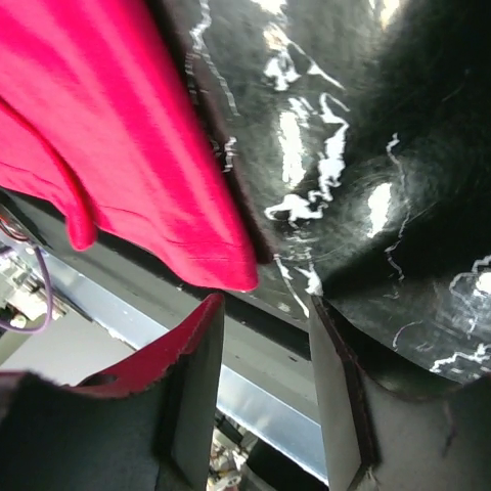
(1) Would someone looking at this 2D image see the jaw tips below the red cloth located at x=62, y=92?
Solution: Yes.
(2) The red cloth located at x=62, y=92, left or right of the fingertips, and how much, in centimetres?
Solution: Left by 6.5 centimetres.
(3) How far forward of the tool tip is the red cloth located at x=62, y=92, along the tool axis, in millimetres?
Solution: About 40 millimetres.
